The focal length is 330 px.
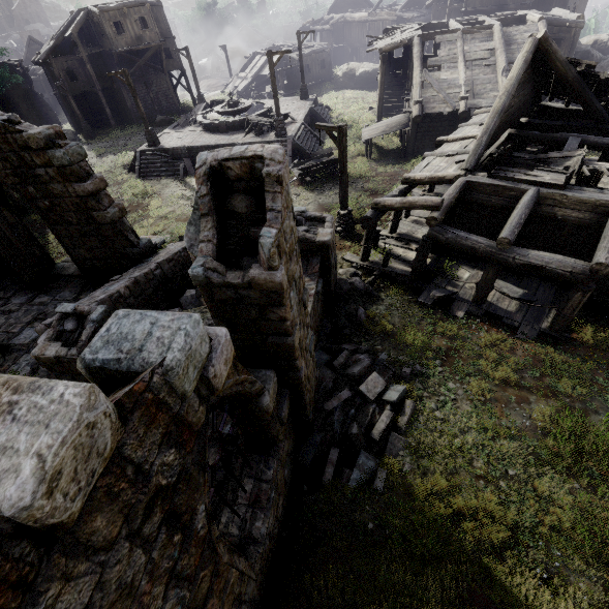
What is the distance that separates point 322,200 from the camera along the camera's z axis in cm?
1915

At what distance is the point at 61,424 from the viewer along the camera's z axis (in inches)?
62.4

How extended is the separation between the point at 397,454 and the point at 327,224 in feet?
21.3

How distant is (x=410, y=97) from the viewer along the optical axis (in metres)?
22.1

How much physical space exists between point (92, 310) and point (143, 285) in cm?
237

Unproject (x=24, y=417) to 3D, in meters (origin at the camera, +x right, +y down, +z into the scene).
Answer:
(-1.41, 0.57, 1.64)

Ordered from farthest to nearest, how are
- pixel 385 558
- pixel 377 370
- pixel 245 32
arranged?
1. pixel 245 32
2. pixel 377 370
3. pixel 385 558

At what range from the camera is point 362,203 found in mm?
18337

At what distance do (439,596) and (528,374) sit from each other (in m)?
6.21

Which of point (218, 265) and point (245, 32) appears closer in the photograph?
point (218, 265)

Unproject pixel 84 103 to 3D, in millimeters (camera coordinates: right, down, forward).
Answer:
(-24276, -22060, 36832)

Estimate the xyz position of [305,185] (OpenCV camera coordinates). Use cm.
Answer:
(6, -731, 2062)

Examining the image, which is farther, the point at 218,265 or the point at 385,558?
the point at 385,558

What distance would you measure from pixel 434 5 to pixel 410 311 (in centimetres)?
3806

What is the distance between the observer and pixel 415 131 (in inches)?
827

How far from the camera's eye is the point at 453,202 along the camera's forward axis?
36.9 ft

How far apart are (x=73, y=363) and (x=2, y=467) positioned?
7105mm

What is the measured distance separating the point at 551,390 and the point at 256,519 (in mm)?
8119

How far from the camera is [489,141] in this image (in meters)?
11.9

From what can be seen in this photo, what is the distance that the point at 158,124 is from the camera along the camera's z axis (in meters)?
35.4

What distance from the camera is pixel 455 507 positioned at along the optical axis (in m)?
6.31

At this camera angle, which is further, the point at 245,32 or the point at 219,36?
the point at 219,36

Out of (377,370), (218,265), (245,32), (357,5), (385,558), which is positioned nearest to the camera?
(218,265)
